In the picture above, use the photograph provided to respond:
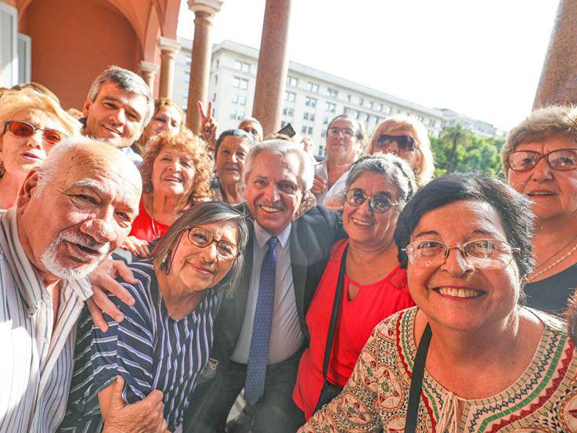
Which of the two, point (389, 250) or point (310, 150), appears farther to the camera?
point (310, 150)

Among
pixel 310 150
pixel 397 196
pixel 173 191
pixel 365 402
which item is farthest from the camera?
pixel 310 150

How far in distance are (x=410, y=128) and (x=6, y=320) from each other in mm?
2847

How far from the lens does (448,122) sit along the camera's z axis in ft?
261

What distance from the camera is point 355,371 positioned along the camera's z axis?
5.75 feet

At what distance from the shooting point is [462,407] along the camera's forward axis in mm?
1431

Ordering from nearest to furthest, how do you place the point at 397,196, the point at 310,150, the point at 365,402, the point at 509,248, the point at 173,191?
the point at 509,248 → the point at 365,402 → the point at 397,196 → the point at 173,191 → the point at 310,150

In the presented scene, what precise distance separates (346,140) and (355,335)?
8.34ft

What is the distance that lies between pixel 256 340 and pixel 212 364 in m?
0.35

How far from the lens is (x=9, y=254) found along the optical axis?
145cm

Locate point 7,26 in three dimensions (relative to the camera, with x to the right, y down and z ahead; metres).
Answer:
(-6.53, -4.42, 7.52)

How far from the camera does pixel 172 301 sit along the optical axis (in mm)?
1937

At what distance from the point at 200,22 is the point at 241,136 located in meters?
4.78

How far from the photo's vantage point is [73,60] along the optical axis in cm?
1357

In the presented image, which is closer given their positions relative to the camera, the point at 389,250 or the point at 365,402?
the point at 365,402

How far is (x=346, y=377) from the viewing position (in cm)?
207

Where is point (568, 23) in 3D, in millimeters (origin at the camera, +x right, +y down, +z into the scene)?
(1891, -1314, 2510)

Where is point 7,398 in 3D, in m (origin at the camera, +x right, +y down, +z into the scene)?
(-1.16, 0.75, 1.33)

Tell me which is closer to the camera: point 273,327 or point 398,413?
point 398,413

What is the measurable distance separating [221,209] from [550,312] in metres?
1.82

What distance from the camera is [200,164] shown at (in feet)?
9.54

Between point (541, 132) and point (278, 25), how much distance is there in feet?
12.1

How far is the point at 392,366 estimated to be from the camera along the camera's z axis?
1.62 metres
